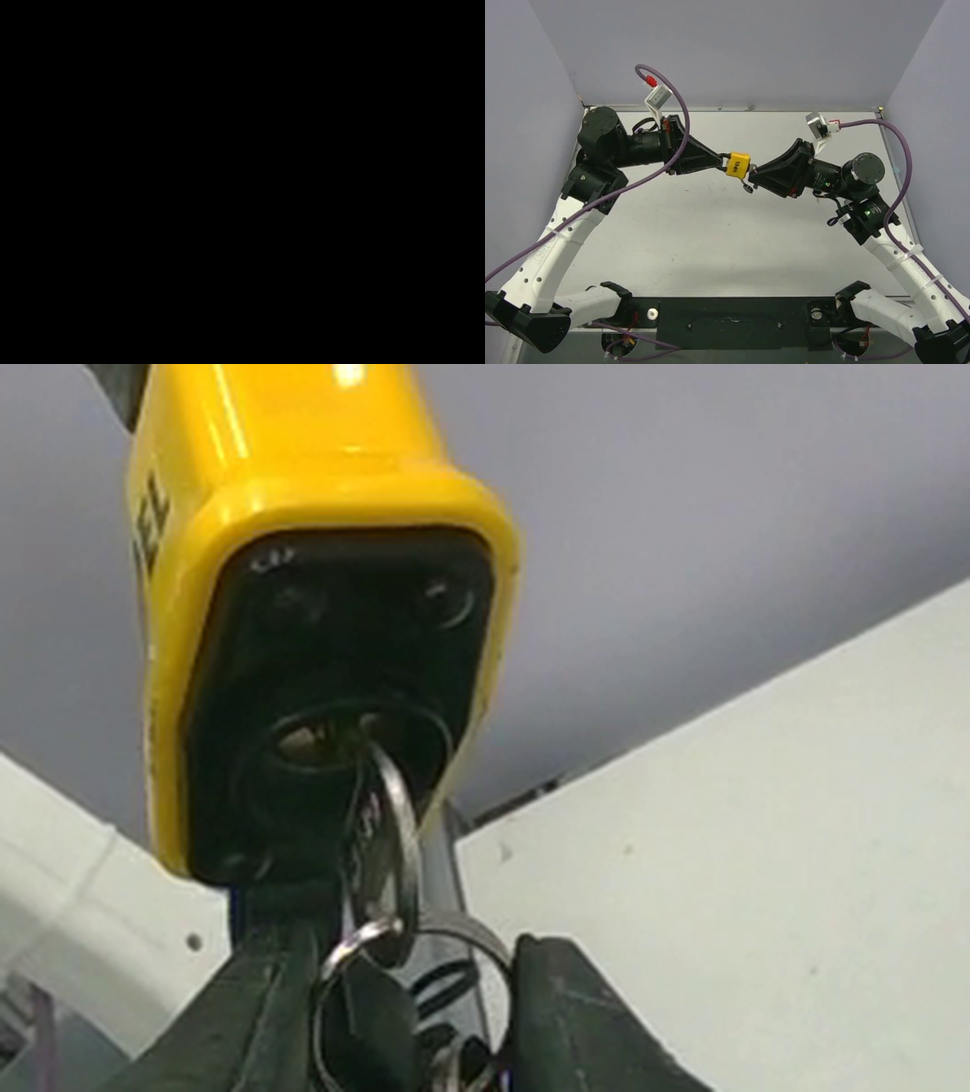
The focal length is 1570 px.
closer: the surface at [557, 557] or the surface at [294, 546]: the surface at [294, 546]
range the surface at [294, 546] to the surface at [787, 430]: 70.5 cm
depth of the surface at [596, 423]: 78.1 cm
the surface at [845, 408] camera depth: 79.4 cm
